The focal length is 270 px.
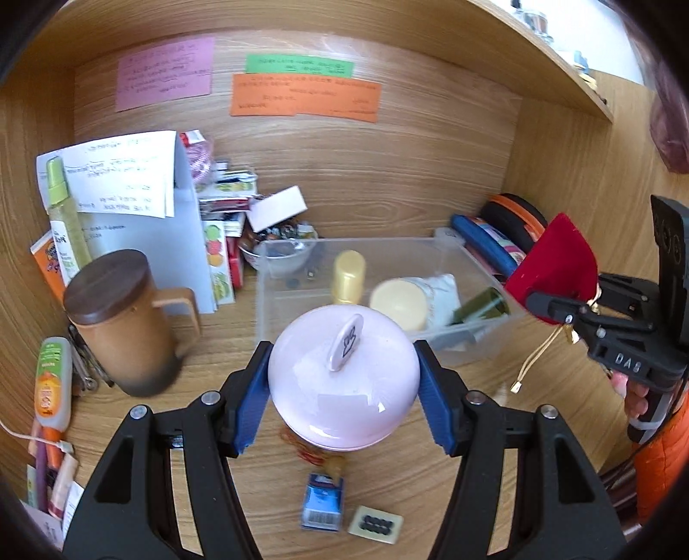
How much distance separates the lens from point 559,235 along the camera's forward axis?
144 millimetres

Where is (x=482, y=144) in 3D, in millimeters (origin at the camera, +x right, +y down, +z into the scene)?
(263, -257, 410)

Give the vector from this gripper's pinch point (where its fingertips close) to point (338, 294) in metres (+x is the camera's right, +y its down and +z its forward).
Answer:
(-0.005, -0.022, 0.086)

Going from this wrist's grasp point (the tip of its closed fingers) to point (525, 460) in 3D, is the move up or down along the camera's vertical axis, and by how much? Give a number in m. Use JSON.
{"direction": "down", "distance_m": 0.021}

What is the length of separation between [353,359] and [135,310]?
0.543 feet

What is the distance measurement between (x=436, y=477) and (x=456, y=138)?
48.8 centimetres

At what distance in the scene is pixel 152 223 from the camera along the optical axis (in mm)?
212

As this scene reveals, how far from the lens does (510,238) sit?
40.6 cm

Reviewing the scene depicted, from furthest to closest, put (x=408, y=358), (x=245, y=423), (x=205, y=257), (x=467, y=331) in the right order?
(x=205, y=257)
(x=467, y=331)
(x=408, y=358)
(x=245, y=423)

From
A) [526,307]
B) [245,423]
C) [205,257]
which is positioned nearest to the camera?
[245,423]

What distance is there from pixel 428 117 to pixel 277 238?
0.309 m

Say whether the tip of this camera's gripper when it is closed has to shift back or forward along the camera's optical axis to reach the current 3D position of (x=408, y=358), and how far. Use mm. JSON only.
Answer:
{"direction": "back", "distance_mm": 35}

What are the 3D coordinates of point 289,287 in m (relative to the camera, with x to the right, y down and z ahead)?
(-0.072, 0.012, 0.340)

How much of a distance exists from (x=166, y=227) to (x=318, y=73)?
27.2 centimetres

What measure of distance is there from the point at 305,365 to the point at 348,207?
360mm

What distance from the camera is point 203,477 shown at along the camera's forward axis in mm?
42

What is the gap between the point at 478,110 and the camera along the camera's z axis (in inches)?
14.36

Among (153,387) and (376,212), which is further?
(376,212)

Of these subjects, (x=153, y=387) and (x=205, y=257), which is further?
(x=205, y=257)

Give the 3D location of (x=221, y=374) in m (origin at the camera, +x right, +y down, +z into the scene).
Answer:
(-0.120, 0.093, 0.225)

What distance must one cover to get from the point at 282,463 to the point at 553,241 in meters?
0.265

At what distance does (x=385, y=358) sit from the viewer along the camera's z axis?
9.2cm

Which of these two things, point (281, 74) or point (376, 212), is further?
point (376, 212)

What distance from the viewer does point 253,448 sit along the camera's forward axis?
0.567 feet

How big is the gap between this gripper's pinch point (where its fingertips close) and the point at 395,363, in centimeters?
4.3

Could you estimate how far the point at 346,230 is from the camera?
43.8cm

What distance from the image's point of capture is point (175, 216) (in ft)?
0.711
